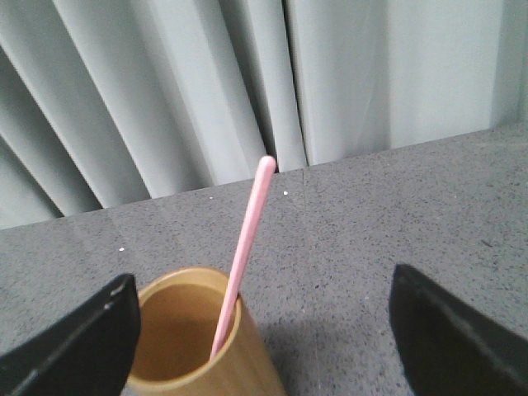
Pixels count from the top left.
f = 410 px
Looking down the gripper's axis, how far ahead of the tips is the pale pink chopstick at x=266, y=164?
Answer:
8.7 centimetres more.
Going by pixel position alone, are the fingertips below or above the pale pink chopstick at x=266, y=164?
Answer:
The fingertips appear below the pale pink chopstick at x=266, y=164 in the 2D image.
